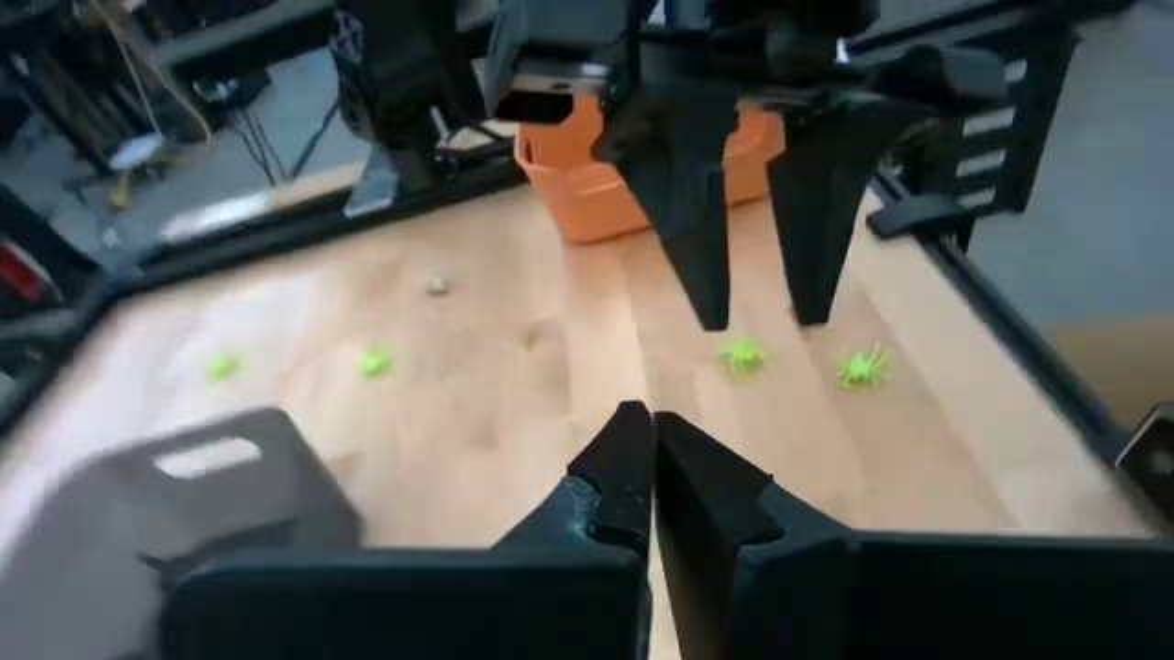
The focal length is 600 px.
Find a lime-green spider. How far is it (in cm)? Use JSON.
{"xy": [866, 367], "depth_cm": 31.7}
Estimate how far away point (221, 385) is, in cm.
47.1
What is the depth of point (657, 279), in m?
0.422
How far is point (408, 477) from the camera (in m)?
0.353
